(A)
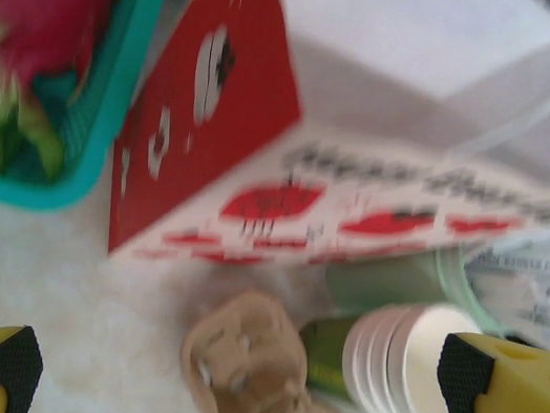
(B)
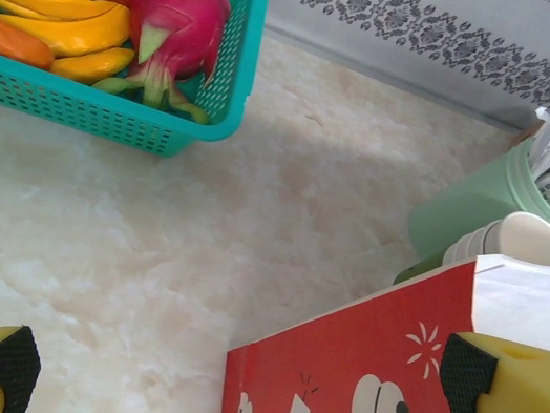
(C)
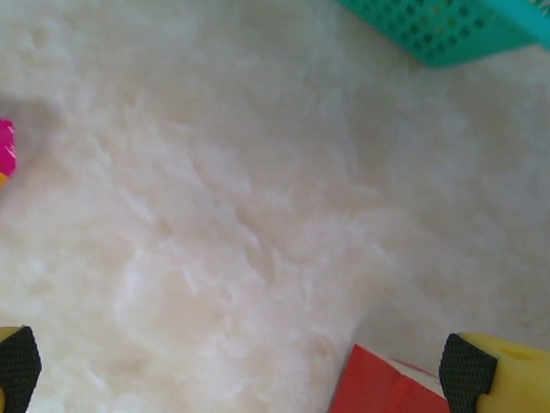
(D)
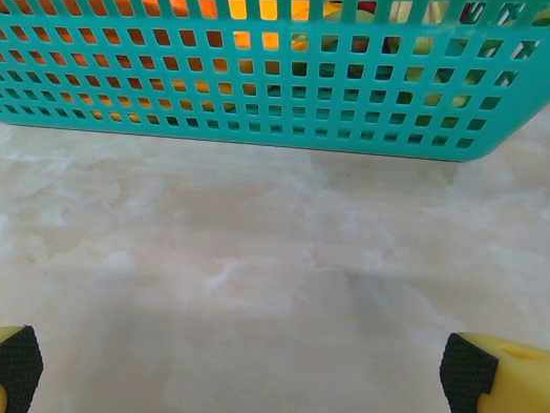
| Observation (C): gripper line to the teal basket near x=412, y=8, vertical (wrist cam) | Up: 7cm |
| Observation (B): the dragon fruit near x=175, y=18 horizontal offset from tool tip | Left: 6cm |
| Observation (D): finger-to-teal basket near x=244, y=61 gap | 11cm |
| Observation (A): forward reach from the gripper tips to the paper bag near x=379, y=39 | 20cm |
